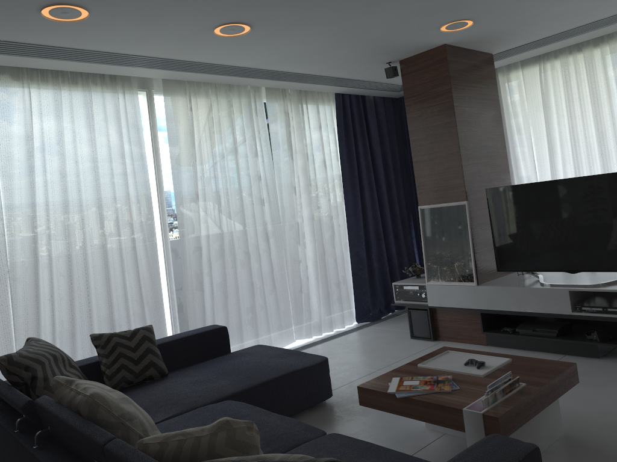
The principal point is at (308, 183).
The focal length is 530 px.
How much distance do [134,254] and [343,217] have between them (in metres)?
2.39

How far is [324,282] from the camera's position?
18.2 ft

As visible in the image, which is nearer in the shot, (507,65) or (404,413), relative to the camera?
(404,413)

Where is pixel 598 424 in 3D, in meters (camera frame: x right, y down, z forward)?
(1.50, 1.25, 2.76)

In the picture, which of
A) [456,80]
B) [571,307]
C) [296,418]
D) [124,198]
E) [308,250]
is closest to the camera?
[296,418]

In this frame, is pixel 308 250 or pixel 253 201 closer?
pixel 253 201

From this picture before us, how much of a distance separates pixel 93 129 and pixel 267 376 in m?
2.32

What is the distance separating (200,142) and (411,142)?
189 centimetres

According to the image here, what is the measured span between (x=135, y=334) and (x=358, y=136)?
3.47m

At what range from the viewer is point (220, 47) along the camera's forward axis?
12.8ft

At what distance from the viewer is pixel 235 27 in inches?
138

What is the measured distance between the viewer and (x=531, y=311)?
4027 mm

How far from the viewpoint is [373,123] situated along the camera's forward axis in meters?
6.31

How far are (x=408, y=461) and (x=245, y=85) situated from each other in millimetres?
3805

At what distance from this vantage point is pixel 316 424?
3.21 meters

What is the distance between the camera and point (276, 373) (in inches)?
130

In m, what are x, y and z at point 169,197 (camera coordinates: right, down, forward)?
(-1.24, 0.12, 4.73)

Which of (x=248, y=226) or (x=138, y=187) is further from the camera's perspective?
(x=248, y=226)

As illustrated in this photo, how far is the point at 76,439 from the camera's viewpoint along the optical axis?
1958 mm

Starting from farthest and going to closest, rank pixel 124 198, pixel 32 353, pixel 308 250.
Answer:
pixel 308 250 > pixel 124 198 > pixel 32 353

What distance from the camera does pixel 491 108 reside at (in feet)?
16.1

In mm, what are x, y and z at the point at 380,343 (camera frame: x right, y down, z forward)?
(658, 1466, 4862)

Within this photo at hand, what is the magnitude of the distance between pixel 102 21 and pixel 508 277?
3.75m
